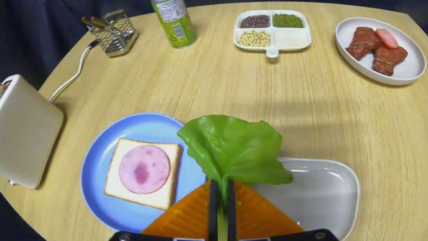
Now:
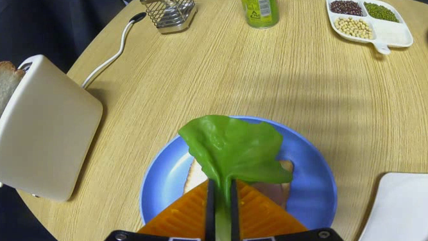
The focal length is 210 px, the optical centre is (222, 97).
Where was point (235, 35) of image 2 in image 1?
[161, 55]
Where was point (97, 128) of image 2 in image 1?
[59, 131]
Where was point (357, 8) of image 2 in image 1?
[265, 21]
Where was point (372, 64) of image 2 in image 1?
[264, 67]
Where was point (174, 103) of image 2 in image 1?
[111, 110]
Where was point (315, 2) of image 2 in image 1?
[231, 20]
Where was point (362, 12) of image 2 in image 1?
[269, 23]
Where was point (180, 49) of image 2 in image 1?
[121, 69]
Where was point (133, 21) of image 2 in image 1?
[90, 47]
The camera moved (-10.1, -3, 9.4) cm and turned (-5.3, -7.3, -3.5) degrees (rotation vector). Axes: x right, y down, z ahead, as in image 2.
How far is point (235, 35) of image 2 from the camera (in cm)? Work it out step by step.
Same point in image 1: (161, 55)
Lens distortion: too large to triangulate
Depth by eye ≈ 37.7 cm
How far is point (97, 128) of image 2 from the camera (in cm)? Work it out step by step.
Same point in image 1: (59, 131)
Lens distortion: too large to triangulate
Depth by eye ≈ 31.1 cm
